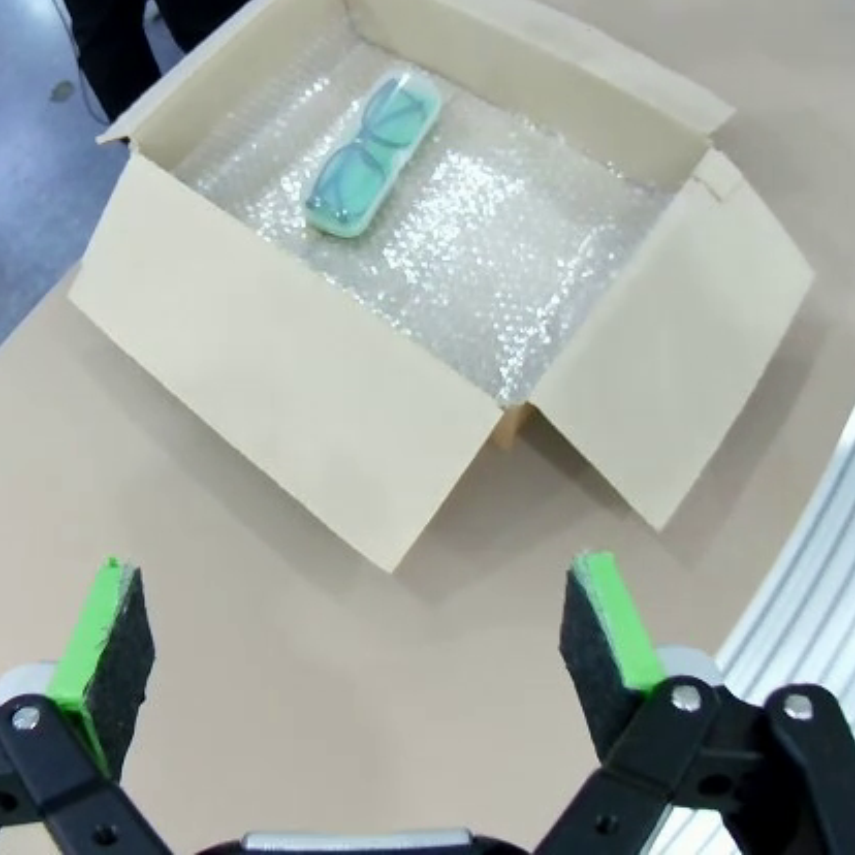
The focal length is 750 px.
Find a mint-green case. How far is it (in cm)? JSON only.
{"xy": [376, 151], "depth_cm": 59.2}
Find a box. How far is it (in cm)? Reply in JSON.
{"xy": [283, 397], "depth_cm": 48.5}
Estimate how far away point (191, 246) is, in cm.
51.8
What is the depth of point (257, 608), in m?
0.500
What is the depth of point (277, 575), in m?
0.507
